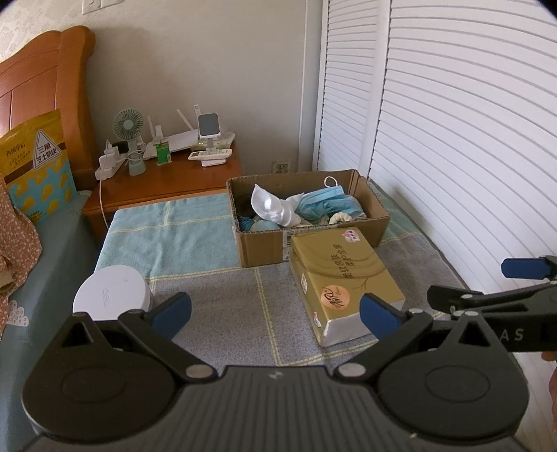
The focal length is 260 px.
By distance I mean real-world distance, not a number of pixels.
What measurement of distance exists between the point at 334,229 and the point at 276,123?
2.536 feet

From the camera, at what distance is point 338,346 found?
0.264 m

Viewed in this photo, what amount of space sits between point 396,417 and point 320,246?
265 millimetres

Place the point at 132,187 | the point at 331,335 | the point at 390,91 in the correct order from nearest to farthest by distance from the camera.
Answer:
the point at 331,335
the point at 390,91
the point at 132,187

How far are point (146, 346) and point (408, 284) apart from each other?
0.343m

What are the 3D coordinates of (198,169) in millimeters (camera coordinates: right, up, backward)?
(-227, 190, -727)

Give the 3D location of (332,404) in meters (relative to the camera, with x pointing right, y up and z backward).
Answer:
(0.013, -0.038, -0.047)

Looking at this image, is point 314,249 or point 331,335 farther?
point 314,249

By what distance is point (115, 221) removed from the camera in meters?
0.438

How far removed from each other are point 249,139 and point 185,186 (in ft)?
1.451

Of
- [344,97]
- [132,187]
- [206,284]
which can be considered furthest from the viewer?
[344,97]

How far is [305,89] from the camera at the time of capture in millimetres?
883

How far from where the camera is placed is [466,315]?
0.248 ft

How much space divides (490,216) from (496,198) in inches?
1.12

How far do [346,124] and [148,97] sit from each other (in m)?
0.706

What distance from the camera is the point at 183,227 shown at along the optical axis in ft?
1.394

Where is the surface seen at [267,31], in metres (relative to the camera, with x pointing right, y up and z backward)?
(-0.028, 0.728, -0.728)

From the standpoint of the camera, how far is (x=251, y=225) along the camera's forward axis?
35.5 cm

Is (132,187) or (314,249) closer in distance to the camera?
(314,249)

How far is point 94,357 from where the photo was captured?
55 millimetres

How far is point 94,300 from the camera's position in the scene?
22.2 cm

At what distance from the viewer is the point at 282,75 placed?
84.7 cm
